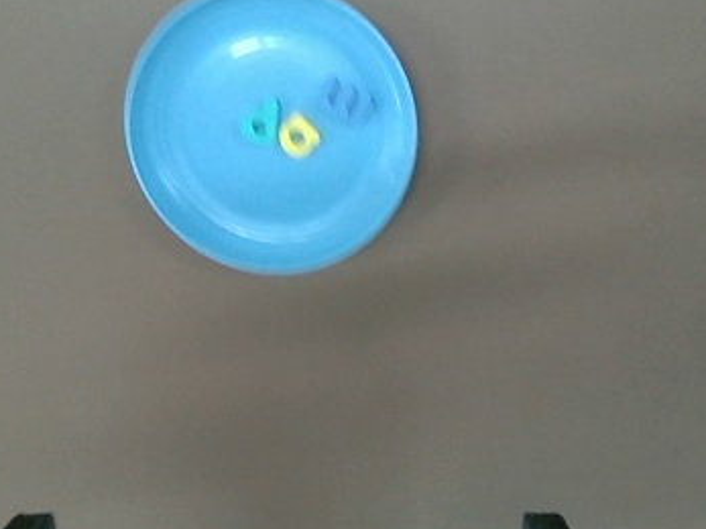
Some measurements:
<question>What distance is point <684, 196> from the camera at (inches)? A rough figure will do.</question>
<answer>22 in</answer>
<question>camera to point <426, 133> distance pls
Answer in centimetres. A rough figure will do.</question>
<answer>55 cm</answer>
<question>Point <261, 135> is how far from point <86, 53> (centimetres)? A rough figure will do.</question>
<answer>13 cm</answer>
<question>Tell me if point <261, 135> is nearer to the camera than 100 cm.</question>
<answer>yes</answer>
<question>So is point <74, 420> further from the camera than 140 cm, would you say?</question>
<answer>no</answer>
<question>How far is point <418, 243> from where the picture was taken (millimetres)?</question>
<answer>574 mm</answer>
